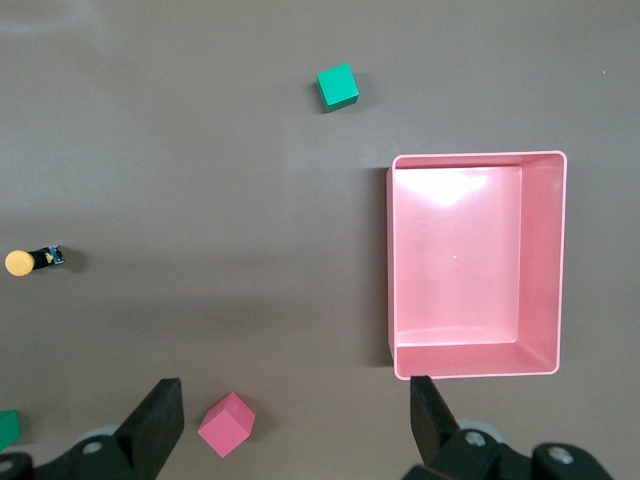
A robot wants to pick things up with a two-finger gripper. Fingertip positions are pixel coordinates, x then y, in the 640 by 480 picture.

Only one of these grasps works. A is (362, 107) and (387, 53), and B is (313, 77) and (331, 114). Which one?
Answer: B

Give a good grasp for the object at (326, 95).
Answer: [[315, 98], [358, 82]]

